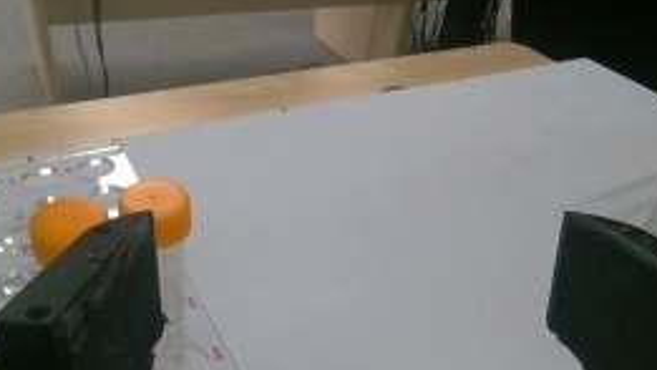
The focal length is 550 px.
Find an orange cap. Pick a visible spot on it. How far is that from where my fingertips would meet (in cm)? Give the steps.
Where the fingertips would meet: pixel (347, 246), depth ≈ 11.2 cm
Orange cap: pixel (152, 195), depth ≈ 16.1 cm
Ahead = object depth - fingertip depth = 16.1 - 11.2 = 4.9 cm
Right of the fingertips ≈ -5.3 cm
Down from the fingertips ≈ -1.4 cm
Distance = √(ahead² + right² + down²) = √(4.9² + (-5.3)² + (-1.4)²) = 7.4 cm
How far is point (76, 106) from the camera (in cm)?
46.8
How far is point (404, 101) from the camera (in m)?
0.496
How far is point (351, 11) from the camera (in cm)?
207.6
